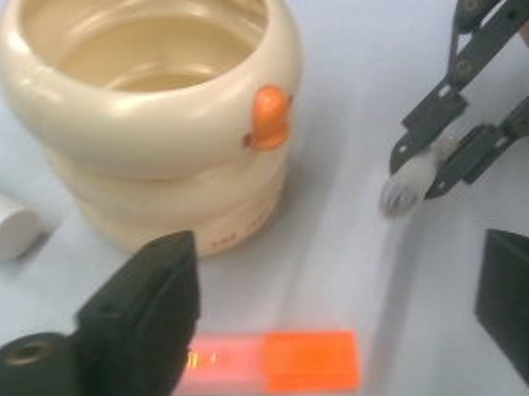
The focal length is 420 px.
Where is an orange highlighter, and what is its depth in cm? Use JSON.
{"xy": [274, 364], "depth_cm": 17.0}
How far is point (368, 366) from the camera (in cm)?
18.8
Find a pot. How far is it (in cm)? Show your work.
Pixel: (149, 116)
Opposite edges: (27, 128), (289, 128)
Size in the image = 289 − 27 = 262 px
Physical size ≈ 8.2 cm
Distance from the camera = focal length × physical size ÷ size in the image = 420 × 8.2 ÷ 262 = 13.1 cm
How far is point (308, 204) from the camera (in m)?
0.225
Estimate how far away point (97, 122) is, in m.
0.121
